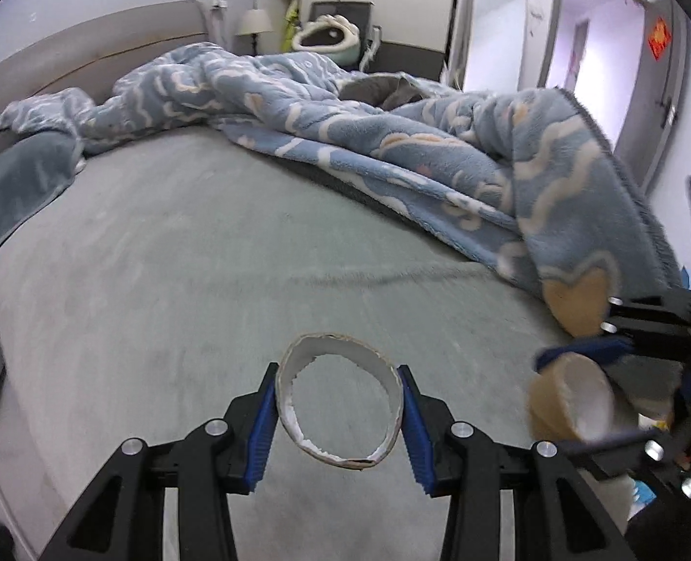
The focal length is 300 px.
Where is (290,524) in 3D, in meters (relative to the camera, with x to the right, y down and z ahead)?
(-0.034, 0.154, 0.141)

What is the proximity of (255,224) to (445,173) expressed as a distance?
24.0 centimetres

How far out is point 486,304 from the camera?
277 millimetres

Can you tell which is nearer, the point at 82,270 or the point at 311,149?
the point at 82,270

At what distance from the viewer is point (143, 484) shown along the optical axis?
47mm

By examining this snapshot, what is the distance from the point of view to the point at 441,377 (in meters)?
0.222

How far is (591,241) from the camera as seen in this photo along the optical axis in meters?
0.199

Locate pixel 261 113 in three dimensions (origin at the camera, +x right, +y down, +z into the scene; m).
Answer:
(-0.148, -0.301, 0.462)

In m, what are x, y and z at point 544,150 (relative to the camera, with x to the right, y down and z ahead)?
(0.202, -0.134, 0.233)

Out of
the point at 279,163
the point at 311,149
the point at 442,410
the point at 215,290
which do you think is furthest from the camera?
the point at 279,163

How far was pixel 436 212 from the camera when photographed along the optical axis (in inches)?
13.34

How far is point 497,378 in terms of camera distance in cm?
22.2

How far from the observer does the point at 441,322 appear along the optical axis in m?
0.261

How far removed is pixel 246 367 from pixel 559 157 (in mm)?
342

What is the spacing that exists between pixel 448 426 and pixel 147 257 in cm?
35.4

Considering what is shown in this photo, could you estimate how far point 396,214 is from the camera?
1.243 ft

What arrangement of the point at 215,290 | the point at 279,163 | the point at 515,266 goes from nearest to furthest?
the point at 215,290 → the point at 515,266 → the point at 279,163

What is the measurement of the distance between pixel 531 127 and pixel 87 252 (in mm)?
572

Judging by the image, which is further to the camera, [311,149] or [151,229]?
[311,149]

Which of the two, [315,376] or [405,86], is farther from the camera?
[405,86]

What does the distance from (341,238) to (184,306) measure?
0.602 feet

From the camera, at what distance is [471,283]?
296 mm

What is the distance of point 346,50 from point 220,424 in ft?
6.160
